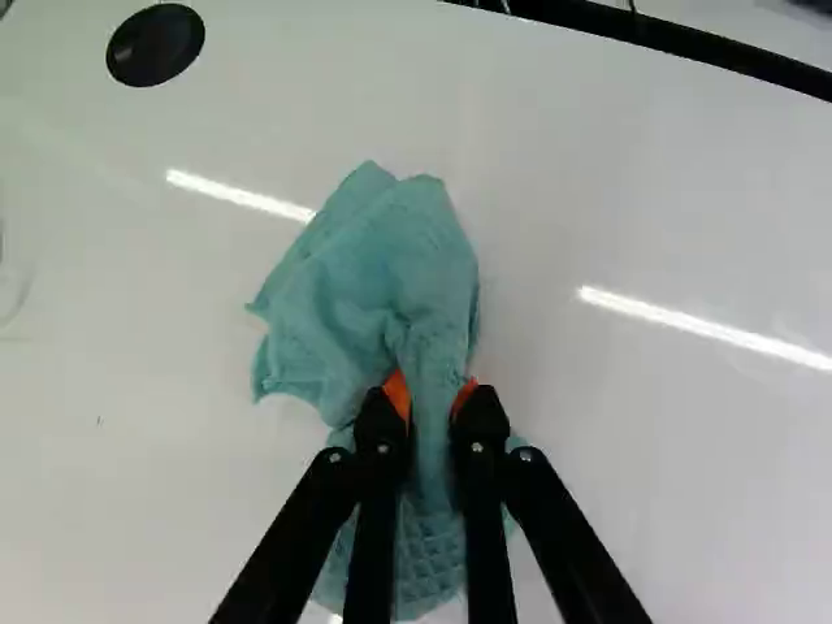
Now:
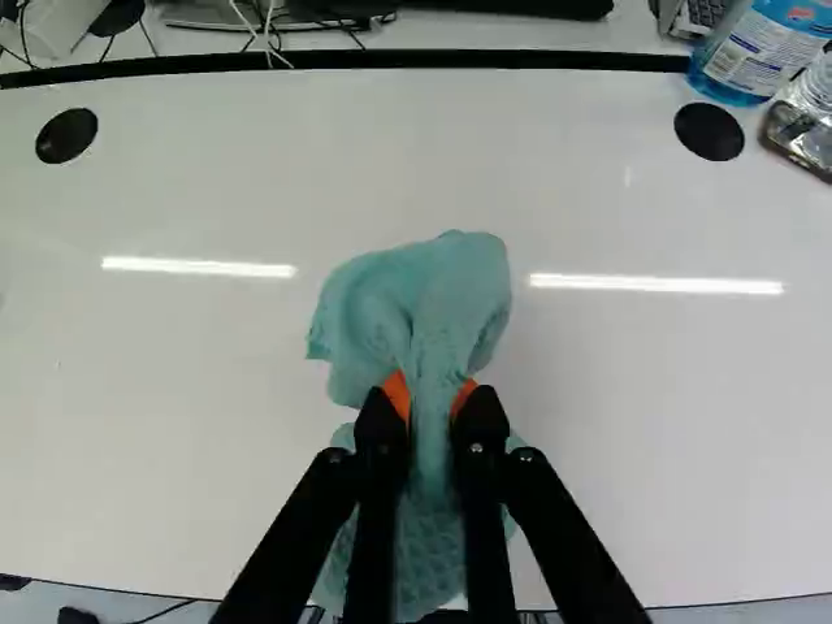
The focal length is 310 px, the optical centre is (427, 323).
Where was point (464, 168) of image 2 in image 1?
[770, 250]
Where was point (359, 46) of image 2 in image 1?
[626, 4]
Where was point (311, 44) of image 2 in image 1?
out of view
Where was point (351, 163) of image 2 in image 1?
[594, 197]
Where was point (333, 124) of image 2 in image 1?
[572, 123]
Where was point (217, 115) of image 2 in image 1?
[392, 65]
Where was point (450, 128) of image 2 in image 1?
[753, 176]
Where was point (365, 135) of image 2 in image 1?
[621, 155]
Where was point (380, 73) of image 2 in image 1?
[651, 56]
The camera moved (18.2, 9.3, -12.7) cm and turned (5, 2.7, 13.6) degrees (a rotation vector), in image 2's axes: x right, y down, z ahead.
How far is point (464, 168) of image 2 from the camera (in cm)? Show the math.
In image 1: (770, 250)
Lens distortion: too large to triangulate
Depth ≈ 36.8 cm
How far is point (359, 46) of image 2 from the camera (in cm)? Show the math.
In image 1: (626, 4)
Lens distortion: too large to triangulate
Depth ≈ 41.0 cm
